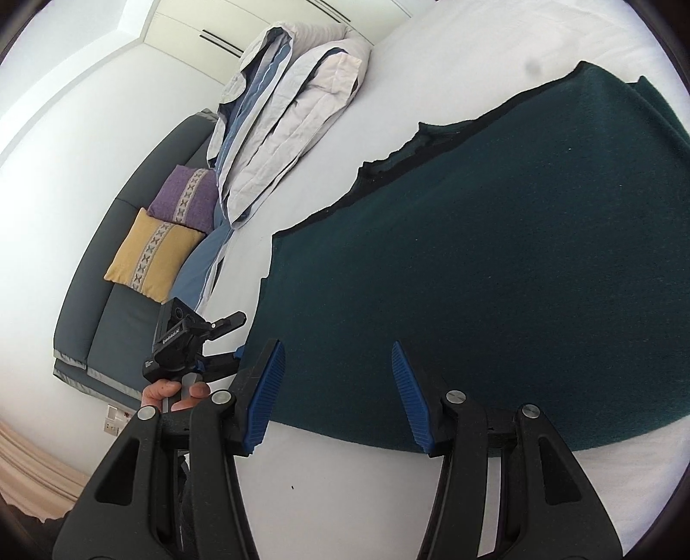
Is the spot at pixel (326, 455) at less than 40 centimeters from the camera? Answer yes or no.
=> Yes.
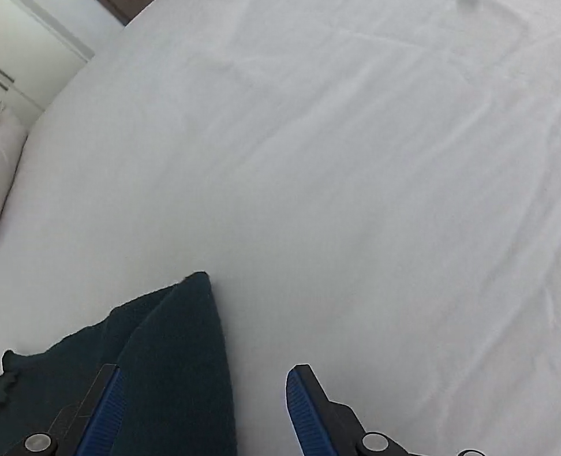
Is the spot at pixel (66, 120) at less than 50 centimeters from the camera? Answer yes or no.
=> No.
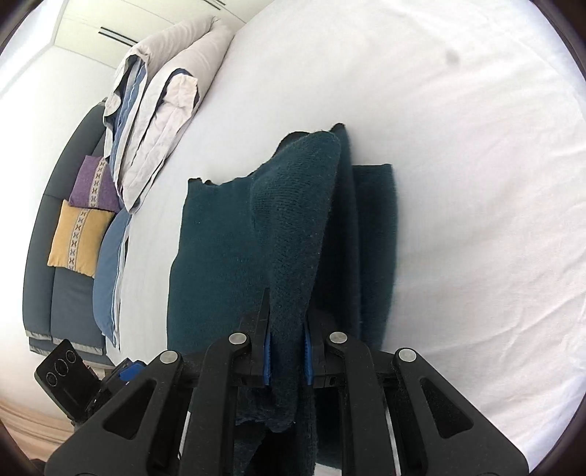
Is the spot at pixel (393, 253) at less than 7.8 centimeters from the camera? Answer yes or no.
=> No.
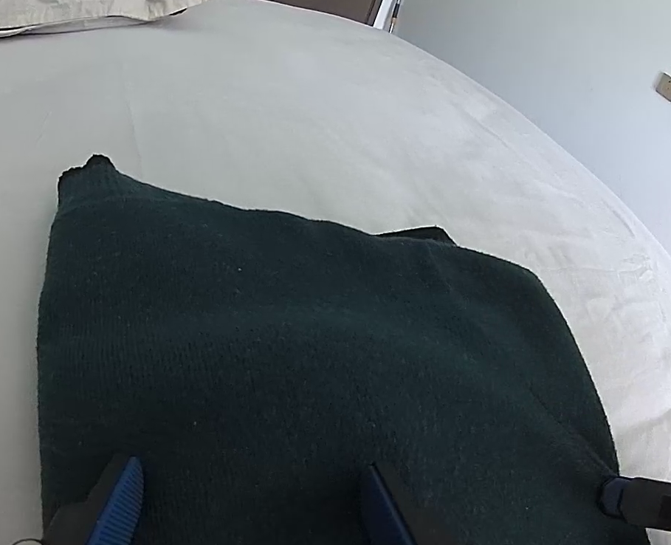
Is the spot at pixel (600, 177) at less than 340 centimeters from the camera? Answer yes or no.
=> Yes.
